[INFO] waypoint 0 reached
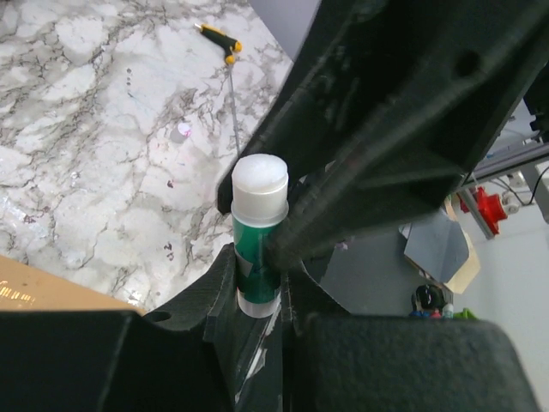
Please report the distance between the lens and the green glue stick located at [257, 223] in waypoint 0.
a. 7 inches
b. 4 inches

b. 4 inches

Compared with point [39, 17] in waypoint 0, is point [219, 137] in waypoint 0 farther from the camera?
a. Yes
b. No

a. Yes

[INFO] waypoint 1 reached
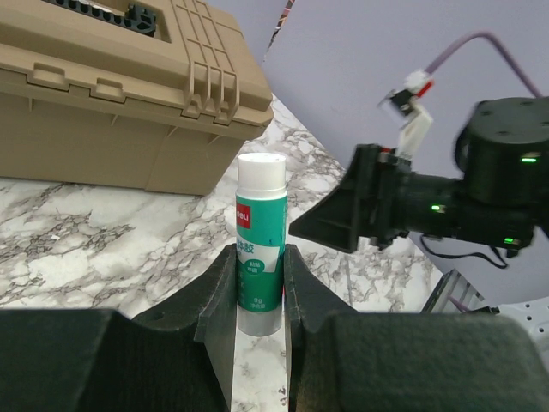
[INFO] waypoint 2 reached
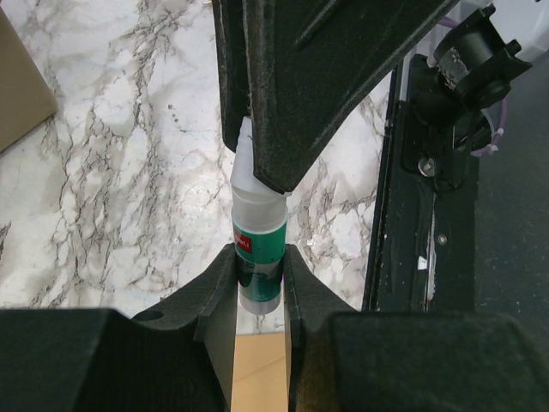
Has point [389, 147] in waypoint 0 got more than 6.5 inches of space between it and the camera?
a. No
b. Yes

a. No

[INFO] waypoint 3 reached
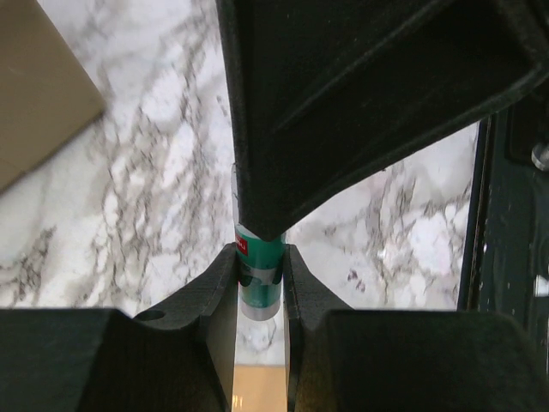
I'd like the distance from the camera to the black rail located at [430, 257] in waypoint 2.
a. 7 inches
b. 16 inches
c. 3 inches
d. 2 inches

b. 16 inches

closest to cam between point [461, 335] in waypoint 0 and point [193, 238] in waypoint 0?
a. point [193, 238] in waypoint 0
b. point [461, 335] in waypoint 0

b. point [461, 335] in waypoint 0

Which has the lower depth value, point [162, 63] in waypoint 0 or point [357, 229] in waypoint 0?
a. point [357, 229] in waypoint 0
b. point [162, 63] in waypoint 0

a. point [357, 229] in waypoint 0

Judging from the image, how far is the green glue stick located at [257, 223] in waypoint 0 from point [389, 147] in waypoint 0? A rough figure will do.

2 inches

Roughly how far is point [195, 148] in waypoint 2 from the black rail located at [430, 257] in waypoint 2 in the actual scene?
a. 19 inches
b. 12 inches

b. 12 inches

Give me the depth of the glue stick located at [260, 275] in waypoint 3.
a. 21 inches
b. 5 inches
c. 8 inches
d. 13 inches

b. 5 inches

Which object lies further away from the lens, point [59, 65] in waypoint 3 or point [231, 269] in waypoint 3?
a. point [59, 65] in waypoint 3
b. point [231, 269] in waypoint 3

a. point [59, 65] in waypoint 3

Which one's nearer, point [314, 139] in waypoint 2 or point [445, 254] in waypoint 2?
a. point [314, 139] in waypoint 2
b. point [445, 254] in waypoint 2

a. point [314, 139] in waypoint 2

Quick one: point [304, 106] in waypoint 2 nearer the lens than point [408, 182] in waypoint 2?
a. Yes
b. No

a. Yes

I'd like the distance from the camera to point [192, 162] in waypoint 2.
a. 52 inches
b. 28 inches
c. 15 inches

c. 15 inches

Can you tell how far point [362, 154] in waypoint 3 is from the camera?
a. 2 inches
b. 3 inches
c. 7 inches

b. 3 inches

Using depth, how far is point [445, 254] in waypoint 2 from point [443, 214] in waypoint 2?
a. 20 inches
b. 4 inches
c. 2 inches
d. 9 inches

c. 2 inches

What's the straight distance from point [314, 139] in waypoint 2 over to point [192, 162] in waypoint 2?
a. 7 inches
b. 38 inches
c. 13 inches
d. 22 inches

c. 13 inches

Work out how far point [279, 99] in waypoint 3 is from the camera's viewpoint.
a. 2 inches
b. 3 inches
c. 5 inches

b. 3 inches

